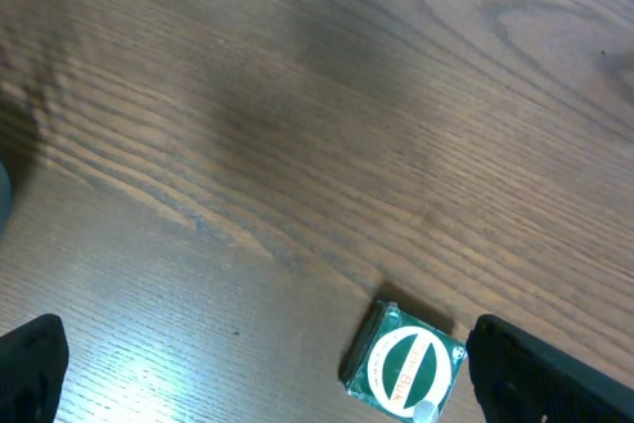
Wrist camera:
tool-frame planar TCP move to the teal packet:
0.087 m right and 0.148 m down
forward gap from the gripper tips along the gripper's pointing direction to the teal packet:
0.118 m
